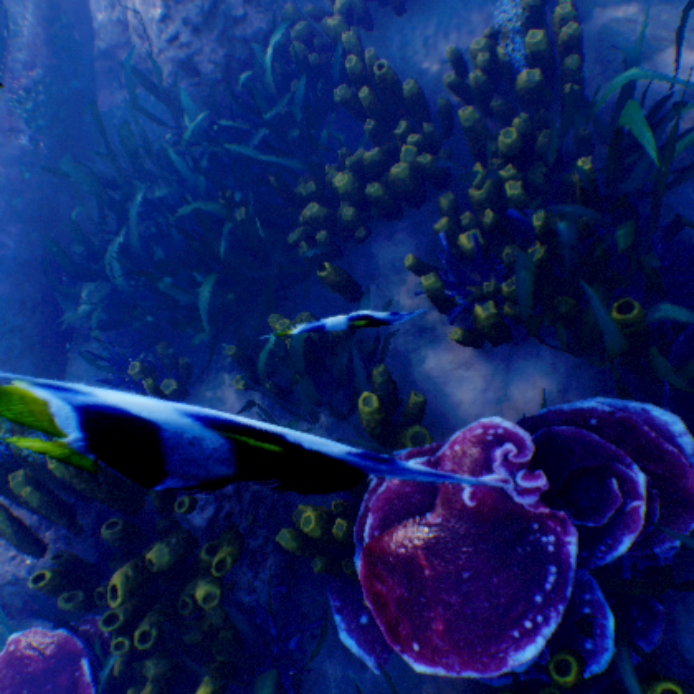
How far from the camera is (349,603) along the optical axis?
319 centimetres

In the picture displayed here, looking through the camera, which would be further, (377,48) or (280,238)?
(377,48)

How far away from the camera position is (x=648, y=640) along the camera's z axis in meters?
2.56

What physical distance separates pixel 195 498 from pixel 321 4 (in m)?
5.53

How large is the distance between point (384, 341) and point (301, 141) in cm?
250

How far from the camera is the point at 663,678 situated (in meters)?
2.27

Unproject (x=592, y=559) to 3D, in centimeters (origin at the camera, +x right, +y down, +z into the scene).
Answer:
(110, 95, 242)

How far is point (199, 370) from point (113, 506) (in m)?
1.93

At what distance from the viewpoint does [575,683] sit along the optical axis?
2328mm

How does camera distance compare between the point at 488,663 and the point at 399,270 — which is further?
the point at 399,270

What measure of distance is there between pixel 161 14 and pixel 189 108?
919 millimetres

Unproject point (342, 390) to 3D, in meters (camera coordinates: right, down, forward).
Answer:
(-0.04, 0.34, 4.15)

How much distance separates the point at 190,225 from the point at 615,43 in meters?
3.99

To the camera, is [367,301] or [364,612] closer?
[364,612]

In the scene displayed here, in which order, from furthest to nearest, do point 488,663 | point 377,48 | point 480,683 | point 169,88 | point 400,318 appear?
point 169,88 > point 377,48 > point 480,683 > point 488,663 > point 400,318

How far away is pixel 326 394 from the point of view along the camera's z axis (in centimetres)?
421

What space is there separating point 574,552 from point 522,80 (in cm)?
333

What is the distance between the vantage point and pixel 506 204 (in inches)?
156

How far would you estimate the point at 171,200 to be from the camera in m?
6.13

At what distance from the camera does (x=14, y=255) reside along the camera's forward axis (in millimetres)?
5663

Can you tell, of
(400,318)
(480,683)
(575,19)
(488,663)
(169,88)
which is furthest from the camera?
(169,88)

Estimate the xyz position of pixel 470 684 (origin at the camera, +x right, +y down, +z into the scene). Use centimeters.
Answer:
(64, 178, 281)

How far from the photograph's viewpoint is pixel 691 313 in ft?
9.77
